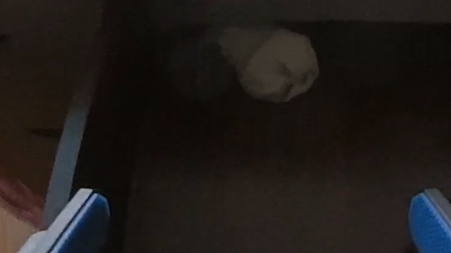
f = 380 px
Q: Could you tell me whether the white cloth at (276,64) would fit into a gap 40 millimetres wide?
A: no
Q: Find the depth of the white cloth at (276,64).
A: The distance between the lens and the white cloth at (276,64) is 333 millimetres.
